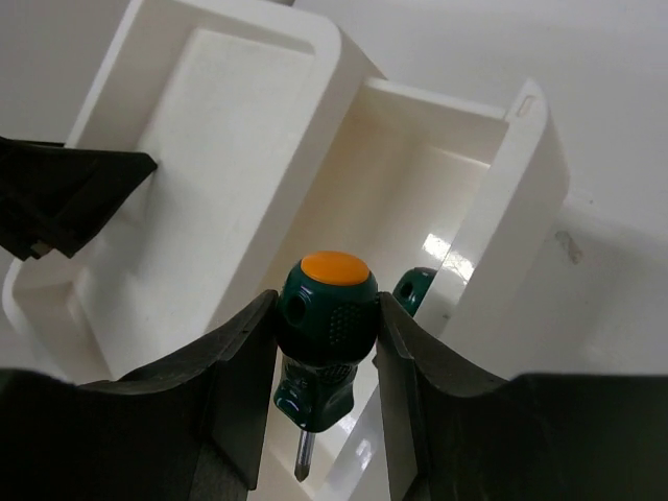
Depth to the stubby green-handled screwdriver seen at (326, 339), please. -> 12.3cm
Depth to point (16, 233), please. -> 23.8cm
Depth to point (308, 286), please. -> 12.4cm
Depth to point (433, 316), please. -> 16.9cm
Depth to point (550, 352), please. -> 33.3cm
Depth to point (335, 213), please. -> 25.0cm
